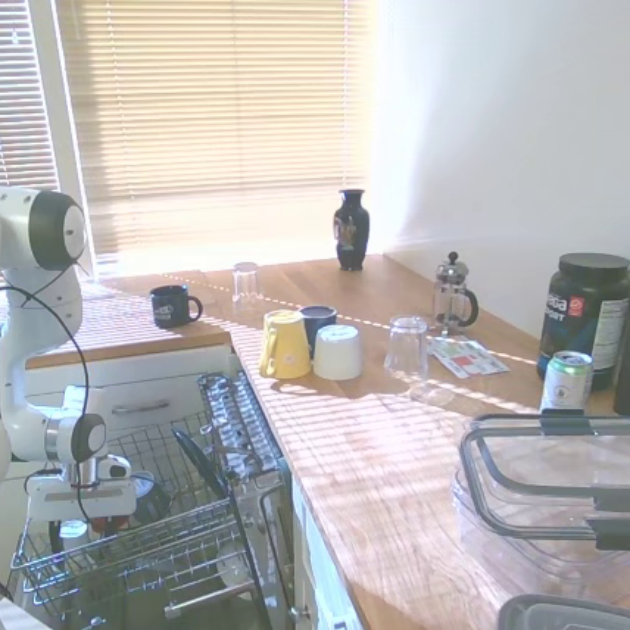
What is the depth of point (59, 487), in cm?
107.2
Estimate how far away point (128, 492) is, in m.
1.117
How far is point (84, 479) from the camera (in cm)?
106.2
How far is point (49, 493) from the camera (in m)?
1.068
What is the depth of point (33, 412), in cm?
98.5
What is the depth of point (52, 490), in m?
1.068
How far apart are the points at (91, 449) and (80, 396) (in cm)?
10.6
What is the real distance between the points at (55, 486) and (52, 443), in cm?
14.9
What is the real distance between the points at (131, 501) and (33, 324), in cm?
43.3
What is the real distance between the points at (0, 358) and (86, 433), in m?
0.184
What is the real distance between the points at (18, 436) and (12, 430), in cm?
1.4
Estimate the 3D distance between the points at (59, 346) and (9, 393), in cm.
13.3
